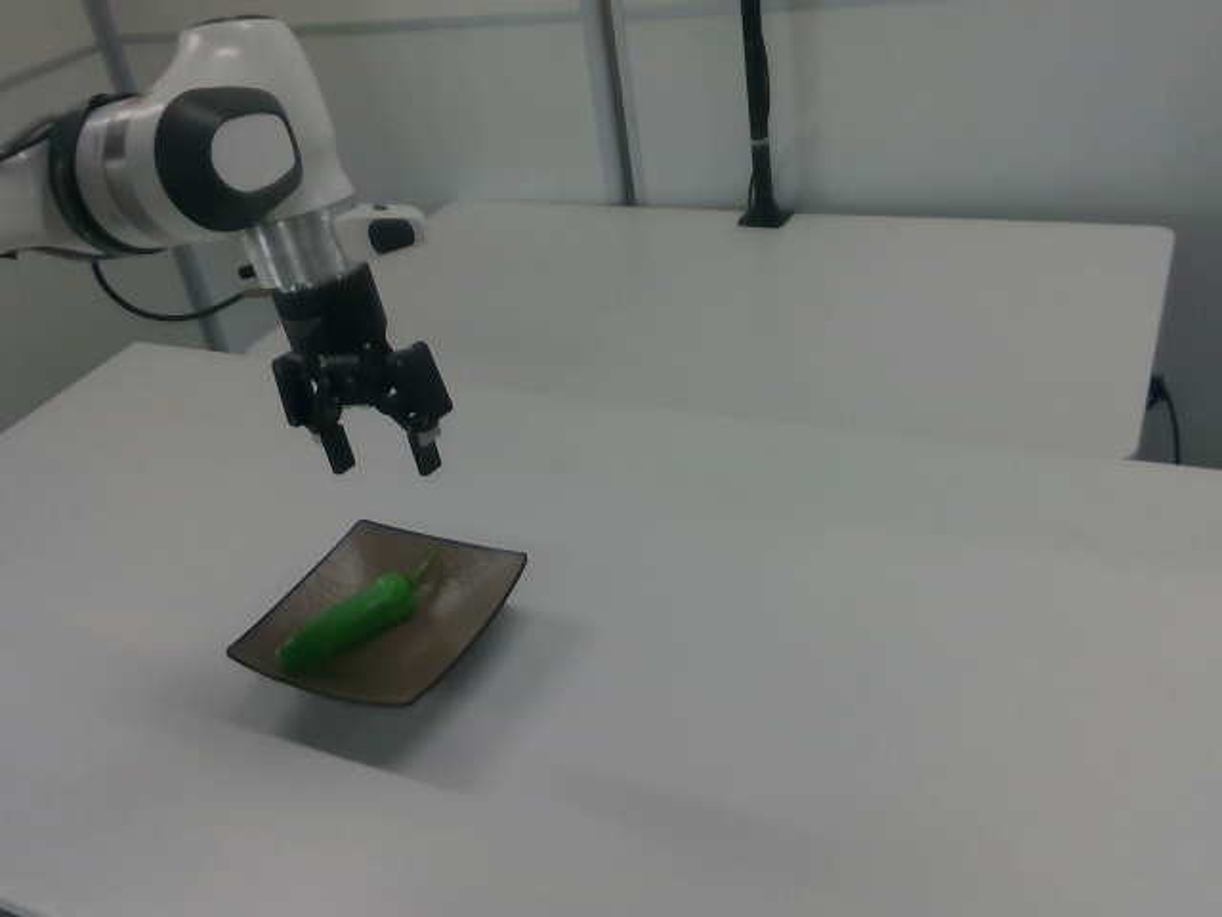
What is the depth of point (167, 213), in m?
0.721
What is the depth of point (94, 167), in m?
0.726
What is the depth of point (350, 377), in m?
0.875
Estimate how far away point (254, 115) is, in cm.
73.8
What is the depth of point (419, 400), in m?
0.863
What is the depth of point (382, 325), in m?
0.875
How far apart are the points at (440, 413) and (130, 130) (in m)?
0.286
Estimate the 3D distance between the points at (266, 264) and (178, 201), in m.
0.116
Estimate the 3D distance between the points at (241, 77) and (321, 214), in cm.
10.4
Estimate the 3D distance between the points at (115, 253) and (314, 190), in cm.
14.0
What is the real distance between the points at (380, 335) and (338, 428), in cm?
11.3
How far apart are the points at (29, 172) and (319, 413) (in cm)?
26.8
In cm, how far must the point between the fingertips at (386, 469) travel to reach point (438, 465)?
5.0
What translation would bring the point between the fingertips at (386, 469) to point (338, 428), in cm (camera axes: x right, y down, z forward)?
-4.2, -3.3, 1.4
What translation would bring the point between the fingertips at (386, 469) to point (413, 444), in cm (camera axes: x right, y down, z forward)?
2.9, -1.9, -4.4
